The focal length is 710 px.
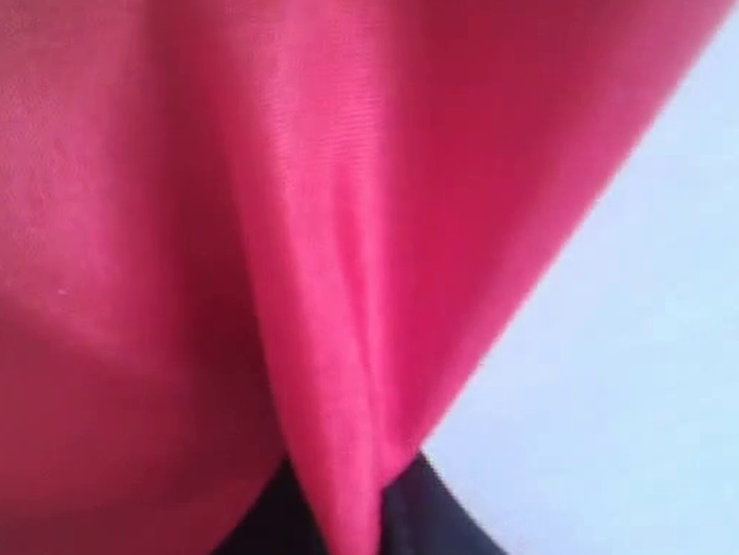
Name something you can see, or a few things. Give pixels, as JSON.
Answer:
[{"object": "red cloth", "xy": [178, 236]}]

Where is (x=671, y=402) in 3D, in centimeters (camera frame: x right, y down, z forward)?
(5.2, 2.1, 12.5)

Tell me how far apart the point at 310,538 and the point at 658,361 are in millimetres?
72

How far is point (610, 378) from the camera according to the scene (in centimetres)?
12.4

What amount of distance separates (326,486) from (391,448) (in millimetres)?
15

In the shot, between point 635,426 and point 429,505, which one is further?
point 635,426

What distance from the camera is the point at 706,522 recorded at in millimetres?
132

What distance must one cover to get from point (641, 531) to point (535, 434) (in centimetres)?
2.8

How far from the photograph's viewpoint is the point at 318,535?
8.0 cm

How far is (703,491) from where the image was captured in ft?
0.427

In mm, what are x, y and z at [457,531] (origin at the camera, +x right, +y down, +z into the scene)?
(10, 29, 82)

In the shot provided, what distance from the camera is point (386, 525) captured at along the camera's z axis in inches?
3.30

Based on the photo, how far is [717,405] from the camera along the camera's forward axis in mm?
126

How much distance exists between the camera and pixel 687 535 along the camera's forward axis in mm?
133

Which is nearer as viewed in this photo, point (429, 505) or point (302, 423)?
point (429, 505)

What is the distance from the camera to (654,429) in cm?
12.6

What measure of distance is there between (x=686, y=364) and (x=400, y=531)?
0.067 metres
